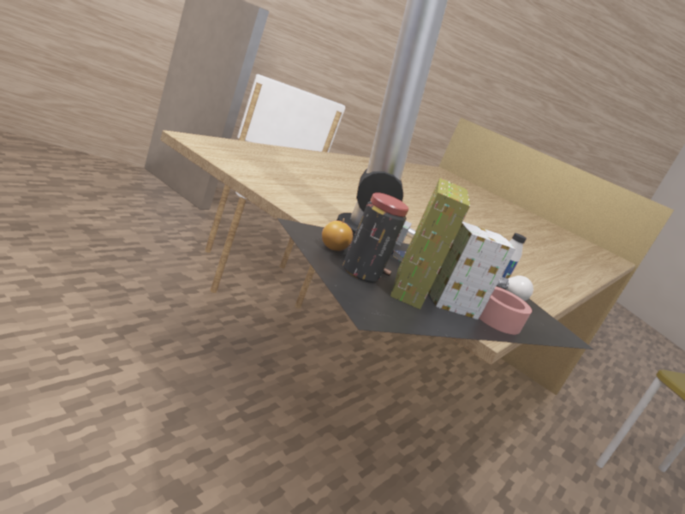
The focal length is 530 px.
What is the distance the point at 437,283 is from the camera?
3.353 feet

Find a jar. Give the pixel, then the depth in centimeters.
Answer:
[375, 237], 94.8 centimeters

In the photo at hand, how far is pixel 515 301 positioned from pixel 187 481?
0.91 metres

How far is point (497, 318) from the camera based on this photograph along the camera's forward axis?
100.7 centimetres

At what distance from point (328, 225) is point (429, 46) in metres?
0.40

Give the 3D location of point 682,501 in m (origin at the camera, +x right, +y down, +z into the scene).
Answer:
(1.336, 0.962, 2.088)

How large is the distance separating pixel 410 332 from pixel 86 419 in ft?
3.22

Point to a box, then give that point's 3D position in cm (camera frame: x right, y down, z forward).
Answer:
(471, 271), at (23.7, 2.6, 97.7)

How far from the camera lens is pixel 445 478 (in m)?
1.69

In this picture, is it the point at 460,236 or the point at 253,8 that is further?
the point at 253,8

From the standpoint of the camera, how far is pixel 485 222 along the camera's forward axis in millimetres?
1911

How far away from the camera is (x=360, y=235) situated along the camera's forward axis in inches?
37.90

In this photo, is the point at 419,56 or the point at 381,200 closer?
the point at 381,200

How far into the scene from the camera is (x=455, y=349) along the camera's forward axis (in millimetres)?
2577

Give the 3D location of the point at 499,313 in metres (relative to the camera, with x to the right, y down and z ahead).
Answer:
(0.297, 0.108, 1.004)

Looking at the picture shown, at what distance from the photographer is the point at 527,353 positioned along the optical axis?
8.494 feet

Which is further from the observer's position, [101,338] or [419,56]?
[101,338]

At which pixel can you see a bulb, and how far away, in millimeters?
(517, 286), 1180 millimeters

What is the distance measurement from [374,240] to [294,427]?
3.009 ft

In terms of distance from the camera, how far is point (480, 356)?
941 millimetres
